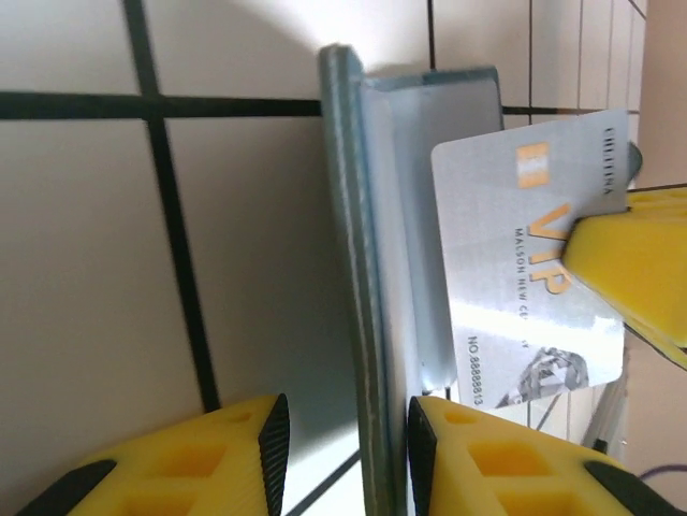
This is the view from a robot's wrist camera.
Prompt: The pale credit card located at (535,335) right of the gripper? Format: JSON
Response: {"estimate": true}

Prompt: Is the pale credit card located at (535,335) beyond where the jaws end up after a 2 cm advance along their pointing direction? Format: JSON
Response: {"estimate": true}

